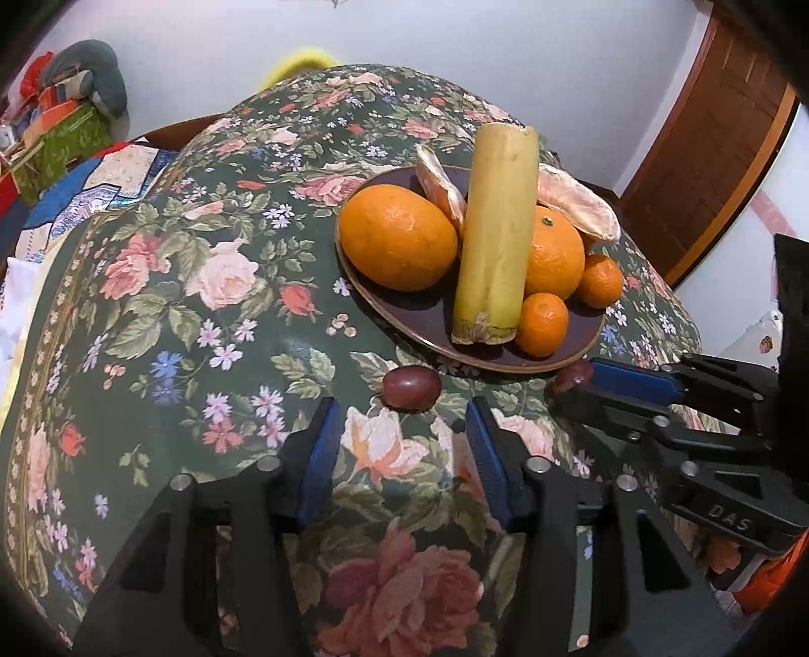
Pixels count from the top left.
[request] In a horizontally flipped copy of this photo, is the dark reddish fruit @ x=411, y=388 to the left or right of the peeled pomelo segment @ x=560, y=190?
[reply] right
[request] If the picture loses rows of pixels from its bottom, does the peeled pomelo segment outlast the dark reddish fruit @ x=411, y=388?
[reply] yes
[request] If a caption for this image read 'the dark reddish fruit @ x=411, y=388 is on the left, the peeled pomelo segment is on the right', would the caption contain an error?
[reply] no
